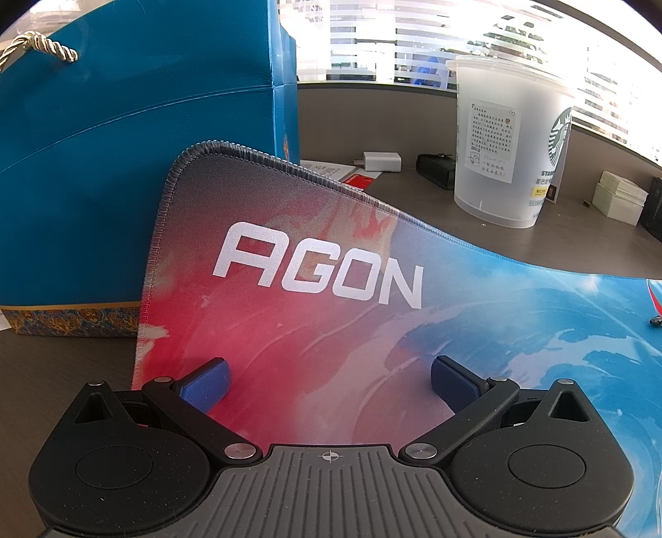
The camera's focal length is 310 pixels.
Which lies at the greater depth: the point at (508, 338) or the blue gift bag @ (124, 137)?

The point at (508, 338), it's more distant.

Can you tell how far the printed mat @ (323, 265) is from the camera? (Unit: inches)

6.2 inches.

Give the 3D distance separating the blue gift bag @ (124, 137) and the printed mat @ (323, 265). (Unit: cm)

Looks like 11.5 centimeters.

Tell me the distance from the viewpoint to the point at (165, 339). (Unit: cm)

Its depth is about 13.7 centimeters.

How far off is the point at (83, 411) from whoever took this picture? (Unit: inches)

Its depth is about 2.5 inches.

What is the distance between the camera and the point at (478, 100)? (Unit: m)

I'd say 0.238 meters.

